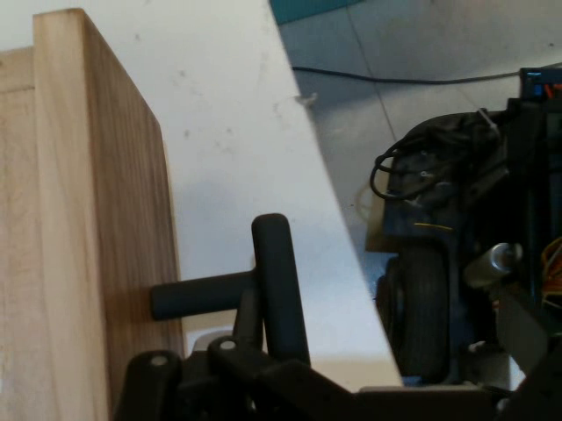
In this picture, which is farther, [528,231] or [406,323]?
[406,323]

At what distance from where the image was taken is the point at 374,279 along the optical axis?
0.818m

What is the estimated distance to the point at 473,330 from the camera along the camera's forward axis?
0.676 m

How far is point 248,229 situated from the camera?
10.85 inches

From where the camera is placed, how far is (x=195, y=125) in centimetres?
29.2

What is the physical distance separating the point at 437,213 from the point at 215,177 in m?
0.486

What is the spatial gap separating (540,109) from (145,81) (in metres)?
0.409

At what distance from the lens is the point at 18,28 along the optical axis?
0.314 m

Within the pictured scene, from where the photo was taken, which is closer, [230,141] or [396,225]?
[230,141]

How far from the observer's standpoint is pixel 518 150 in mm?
539

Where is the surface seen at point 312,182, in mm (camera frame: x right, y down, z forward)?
(16, -14, 280)

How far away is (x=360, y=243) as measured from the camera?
835mm

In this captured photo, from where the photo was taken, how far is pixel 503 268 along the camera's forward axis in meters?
0.568

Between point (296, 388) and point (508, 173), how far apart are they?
0.496m

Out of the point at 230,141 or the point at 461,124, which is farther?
the point at 461,124

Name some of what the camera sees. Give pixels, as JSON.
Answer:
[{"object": "handle", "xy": [279, 285]}]

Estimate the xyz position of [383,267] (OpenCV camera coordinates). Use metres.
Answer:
(0.155, 0.088, 0.813)

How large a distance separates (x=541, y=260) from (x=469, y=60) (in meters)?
0.471
